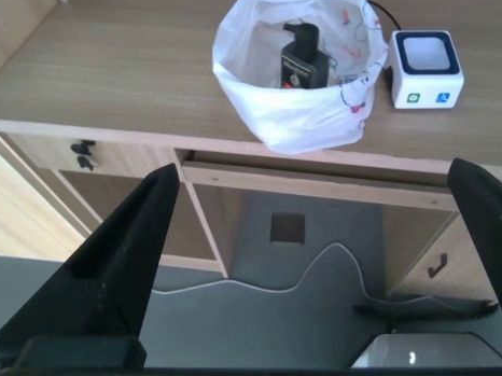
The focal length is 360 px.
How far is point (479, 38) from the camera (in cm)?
66.0
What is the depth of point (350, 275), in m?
1.13
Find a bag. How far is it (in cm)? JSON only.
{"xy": [304, 121], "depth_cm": 44.9}
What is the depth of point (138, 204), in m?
0.11
